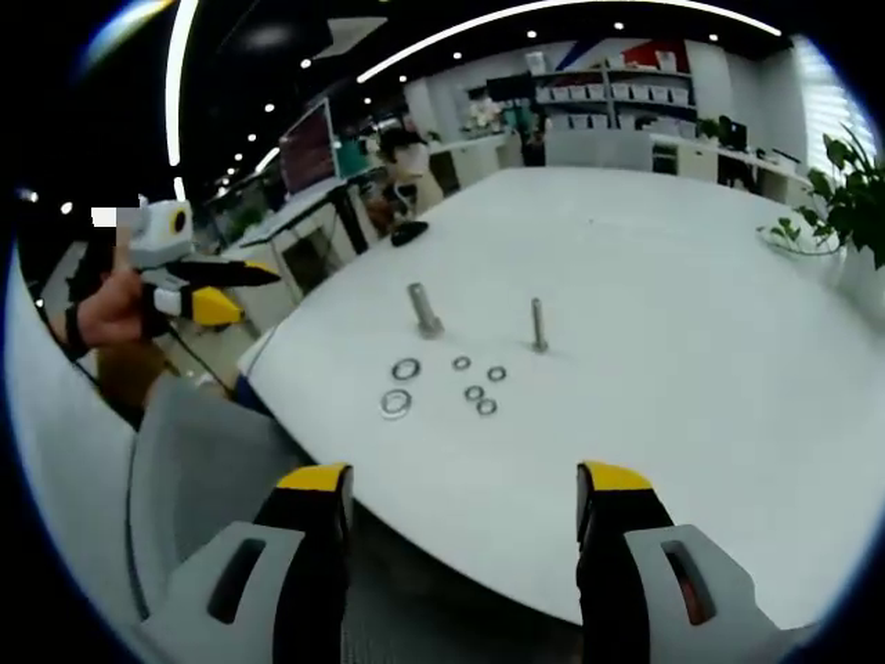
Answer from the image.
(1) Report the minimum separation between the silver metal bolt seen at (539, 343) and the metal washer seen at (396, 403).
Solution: 136mm
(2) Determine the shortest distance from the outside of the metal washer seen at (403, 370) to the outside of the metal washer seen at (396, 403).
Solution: 15mm
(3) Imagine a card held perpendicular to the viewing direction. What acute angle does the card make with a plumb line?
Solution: 37°
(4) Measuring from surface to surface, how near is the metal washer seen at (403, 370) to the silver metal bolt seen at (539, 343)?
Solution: 127mm
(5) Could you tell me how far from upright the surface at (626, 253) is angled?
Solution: 90°
